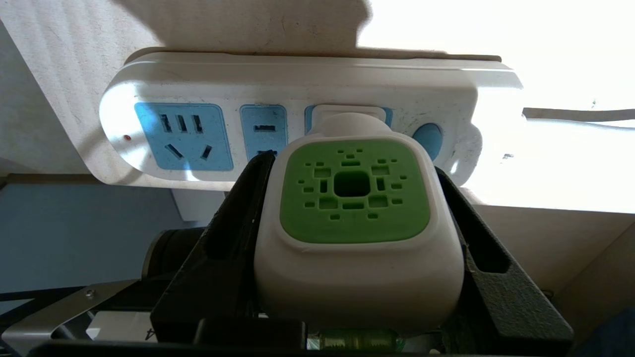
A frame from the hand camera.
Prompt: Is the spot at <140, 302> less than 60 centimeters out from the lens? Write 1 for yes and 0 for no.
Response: 1

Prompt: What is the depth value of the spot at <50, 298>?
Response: Roughly 36.7 centimeters.

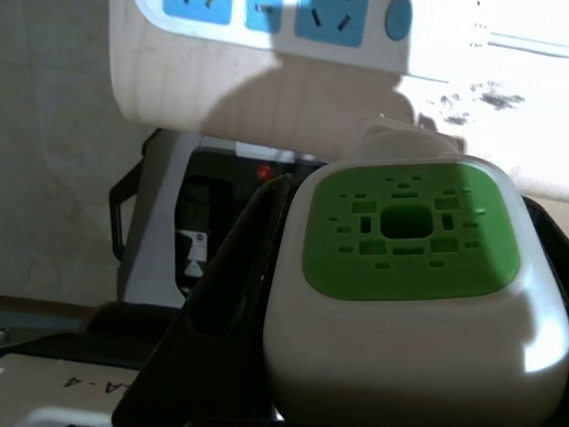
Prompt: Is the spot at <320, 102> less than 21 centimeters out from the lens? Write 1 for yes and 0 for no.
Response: 0

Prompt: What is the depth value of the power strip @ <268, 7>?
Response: Roughly 23.5 centimeters.

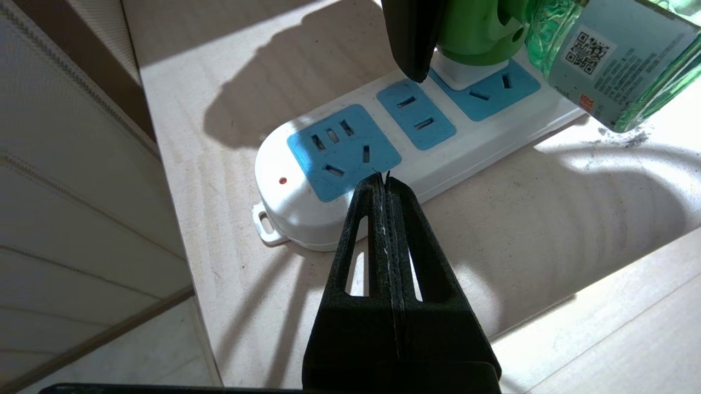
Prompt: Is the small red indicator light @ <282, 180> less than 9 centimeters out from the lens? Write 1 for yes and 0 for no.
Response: 0

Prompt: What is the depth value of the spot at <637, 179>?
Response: Roughly 15.2 centimeters.

